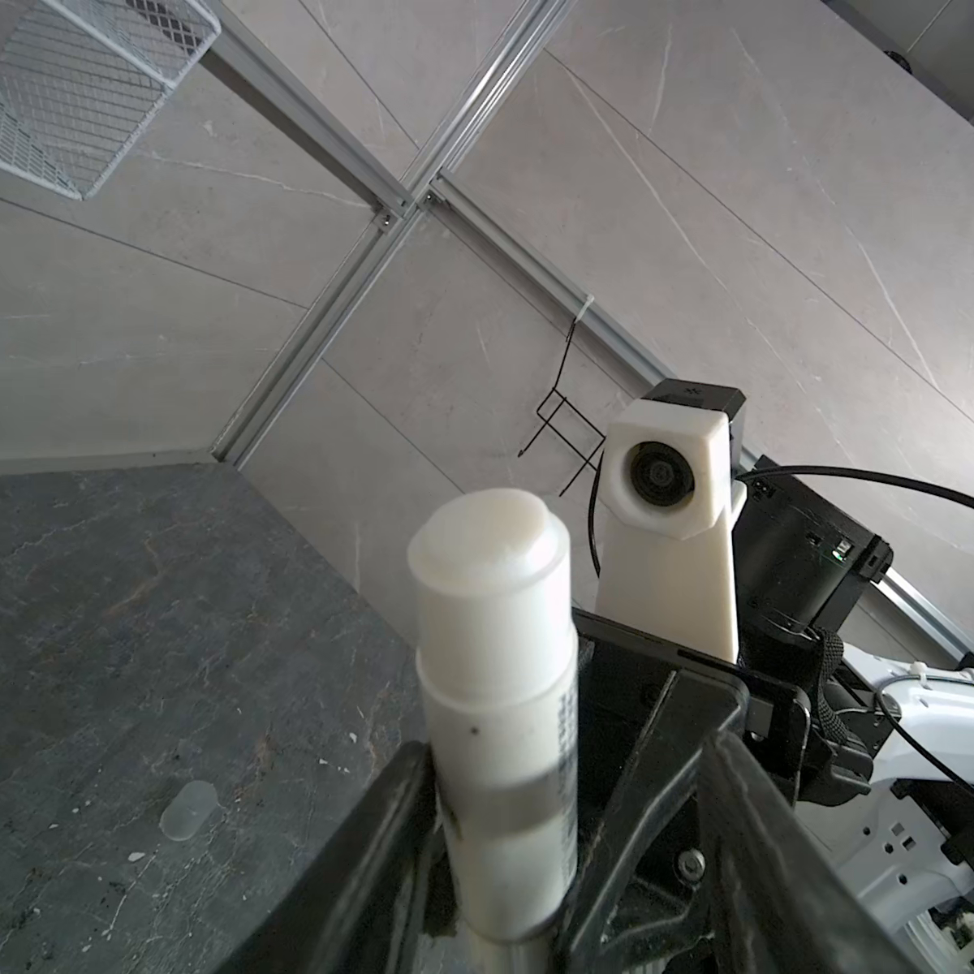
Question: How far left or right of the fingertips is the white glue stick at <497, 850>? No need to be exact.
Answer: left: 1 cm

